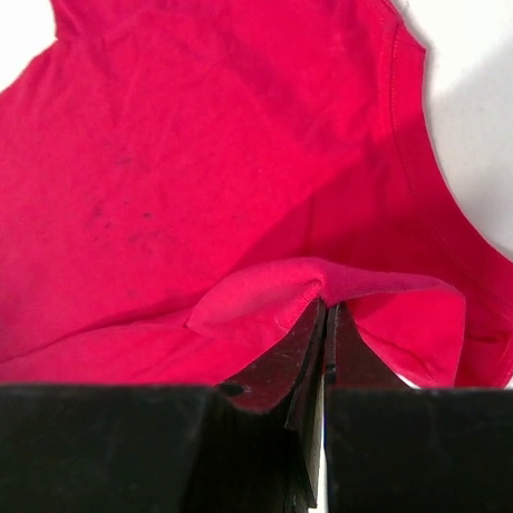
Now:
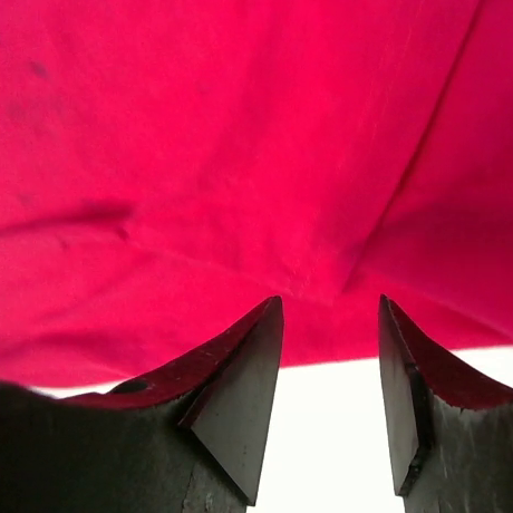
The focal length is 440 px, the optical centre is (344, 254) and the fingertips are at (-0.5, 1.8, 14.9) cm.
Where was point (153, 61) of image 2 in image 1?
[209, 205]
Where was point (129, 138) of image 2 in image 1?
[195, 248]
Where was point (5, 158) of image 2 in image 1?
[122, 267]
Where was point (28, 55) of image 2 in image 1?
[143, 209]
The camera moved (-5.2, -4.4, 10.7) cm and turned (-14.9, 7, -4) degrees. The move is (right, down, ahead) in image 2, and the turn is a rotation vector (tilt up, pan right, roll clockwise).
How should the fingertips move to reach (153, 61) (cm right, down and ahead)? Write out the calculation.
Same point in image 1: (209, 205)
Lens distortion: small
With the camera's turn undone = (209, 205) rotated by (14.9, -7, 4) degrees = (144, 64)
Disparity in x = 144 - 153 = -9 px, too small to triangulate
Depth: about 17.9 cm
Right of the camera = (x - centre x) * depth / focal length = (153 - 344) * 17.9 / 440 = -7.8 cm
Down from the camera = (y - centre y) * depth / focal length = (61 - 254) * 17.9 / 440 = -7.9 cm
From the fingertips = (right, down, depth) - fingertips = (-7.8, -7.9, 17.9) - (-0.5, 1.8, 14.9) = (-7.3, -9.7, 3.0) cm
Would the fingertips close on that exact spot? no
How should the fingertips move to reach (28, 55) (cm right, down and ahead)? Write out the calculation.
Same point in image 1: (143, 209)
Lens distortion: small
With the camera's turn undone = (143, 209) rotated by (14.9, -7, 4) degrees = (65, 61)
Disparity in x = 65 - 28 = 37 px
Pixels from centre = 65 - 344 = -279 px
Depth = (focal length * move right - pixels from centre * move ahead) / disparity = (440 * (-5.2) - (-279) * 10.7) / 37 = (-2288 - (-2985.3)) / 37 = 697.3 / 37 = 18.8 cm
Right of the camera: about -13.7 cm
Down from the camera: about -8.7 cm
From the fingertips = (right, down, depth) - fingertips = (-13.7, -8.7, 18.8) - (-0.5, 1.8, 14.9) = (-13.2, -10.5, 3.9) cm
Would the fingertips close on that exact spot? no
